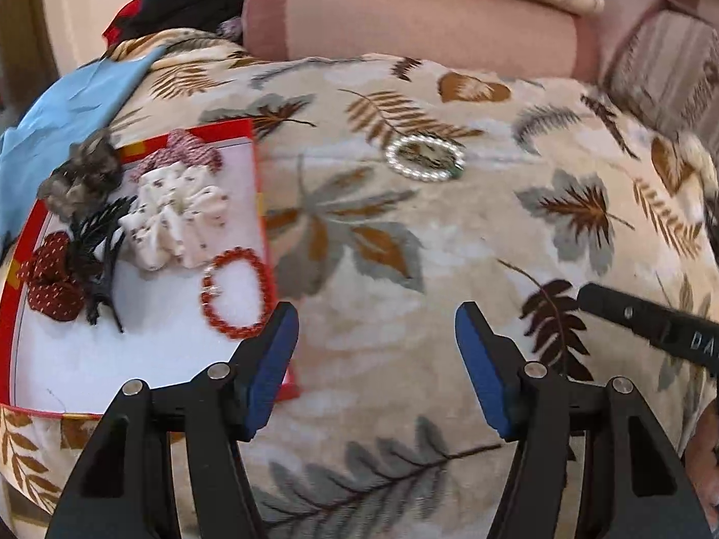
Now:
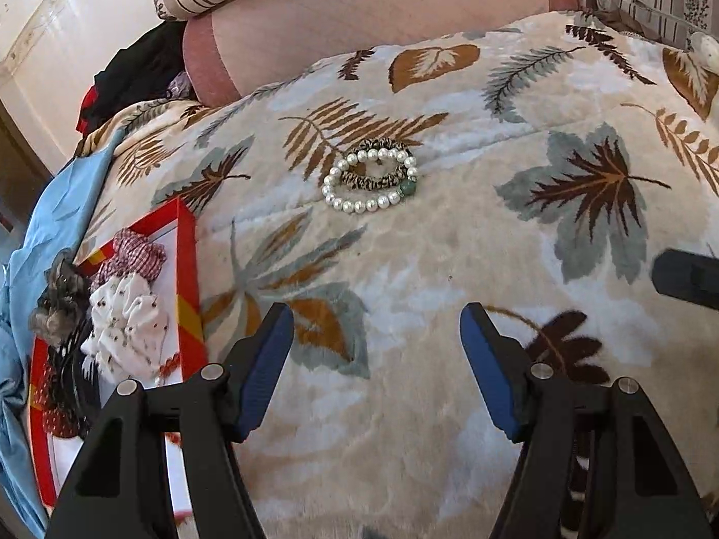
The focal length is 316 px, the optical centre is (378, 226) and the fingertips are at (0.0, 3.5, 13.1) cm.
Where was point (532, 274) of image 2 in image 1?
[537, 251]
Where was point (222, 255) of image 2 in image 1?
[288, 179]
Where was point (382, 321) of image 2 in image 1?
[434, 256]
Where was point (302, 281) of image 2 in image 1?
[367, 215]
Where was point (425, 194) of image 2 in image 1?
[466, 181]
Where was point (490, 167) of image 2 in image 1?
[512, 178]
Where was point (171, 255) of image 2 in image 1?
[236, 165]
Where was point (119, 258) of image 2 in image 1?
[175, 152]
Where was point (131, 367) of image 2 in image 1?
[189, 248]
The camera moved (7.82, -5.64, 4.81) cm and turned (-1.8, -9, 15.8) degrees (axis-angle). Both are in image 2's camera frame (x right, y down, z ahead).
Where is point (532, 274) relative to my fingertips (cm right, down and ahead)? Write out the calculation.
Same point in image 1: (537, 251)
Lens distortion: too large to triangulate
Depth ≈ 16.9 cm
Right of the camera ≈ 9.1 cm
Down from the camera ≈ 2.8 cm
Offset = (right, down, depth) - fingertips = (9.1, 2.8, 16.9) - (0.0, 3.5, 13.1) = (9.1, -0.7, 3.8) cm
If I closed now, would that point be between the fingertips? no
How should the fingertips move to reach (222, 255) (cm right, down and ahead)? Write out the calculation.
Same point in image 1: (288, 179)
Lens distortion: too large to triangulate
Depth ≈ 23.3 cm
Right of the camera ≈ -12.7 cm
Down from the camera ≈ 2.4 cm
Offset = (right, down, depth) - fingertips = (-12.7, 2.4, 23.3) - (0.0, 3.5, 13.1) = (-12.7, -1.1, 10.2) cm
If I closed now, would that point be between the fingertips? no
